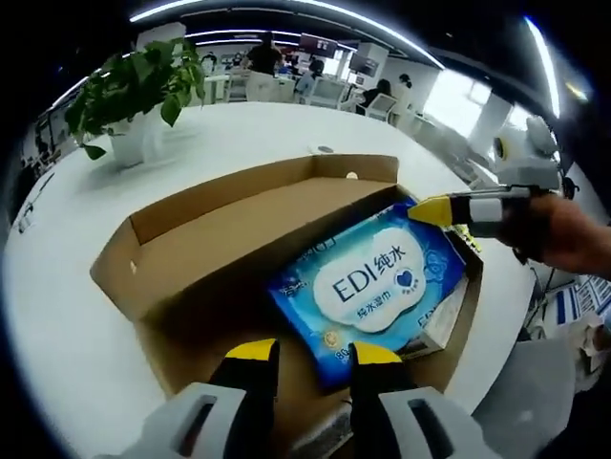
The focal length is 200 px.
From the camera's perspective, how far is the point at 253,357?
0.075 metres

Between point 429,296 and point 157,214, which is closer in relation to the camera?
point 429,296

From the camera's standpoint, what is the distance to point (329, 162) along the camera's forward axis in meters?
0.303

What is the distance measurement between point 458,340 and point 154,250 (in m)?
0.286

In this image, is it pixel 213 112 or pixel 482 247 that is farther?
pixel 213 112

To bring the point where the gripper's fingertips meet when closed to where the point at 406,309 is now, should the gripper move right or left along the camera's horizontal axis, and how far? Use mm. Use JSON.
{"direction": "right", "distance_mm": 79}

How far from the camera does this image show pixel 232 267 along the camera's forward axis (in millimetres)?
118

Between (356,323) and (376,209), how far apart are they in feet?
0.428

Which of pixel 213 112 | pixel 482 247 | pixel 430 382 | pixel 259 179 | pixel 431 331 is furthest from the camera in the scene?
pixel 213 112

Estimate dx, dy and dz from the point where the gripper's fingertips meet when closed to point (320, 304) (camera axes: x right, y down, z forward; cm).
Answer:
(0.7, -0.9, 2.4)

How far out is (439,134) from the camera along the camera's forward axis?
308.4 cm

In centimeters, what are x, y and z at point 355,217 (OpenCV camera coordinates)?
(4.0, -3.2, 19.4)

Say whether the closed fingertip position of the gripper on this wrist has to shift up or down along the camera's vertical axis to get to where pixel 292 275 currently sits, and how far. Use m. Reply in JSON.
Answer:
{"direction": "up", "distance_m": 0.030}

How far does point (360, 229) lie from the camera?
6.99 inches

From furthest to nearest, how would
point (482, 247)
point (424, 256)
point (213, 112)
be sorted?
1. point (213, 112)
2. point (482, 247)
3. point (424, 256)

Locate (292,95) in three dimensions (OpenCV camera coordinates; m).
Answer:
(-0.320, -2.205, 2.239)

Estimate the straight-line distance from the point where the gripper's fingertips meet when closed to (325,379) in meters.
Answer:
0.048

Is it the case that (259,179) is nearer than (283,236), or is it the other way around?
(283,236)

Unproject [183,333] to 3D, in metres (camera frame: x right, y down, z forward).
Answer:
(-0.096, 0.061, 0.115)

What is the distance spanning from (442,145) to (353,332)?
14.841ft

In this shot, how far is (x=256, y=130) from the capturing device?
1.545ft

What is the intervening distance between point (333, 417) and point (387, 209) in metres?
0.192

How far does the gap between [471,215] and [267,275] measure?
0.598ft

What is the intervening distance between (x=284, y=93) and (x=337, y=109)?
2.618ft

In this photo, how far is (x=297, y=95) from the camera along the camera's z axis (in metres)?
2.147

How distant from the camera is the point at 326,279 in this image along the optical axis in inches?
6.20

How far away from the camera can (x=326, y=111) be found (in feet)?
2.617
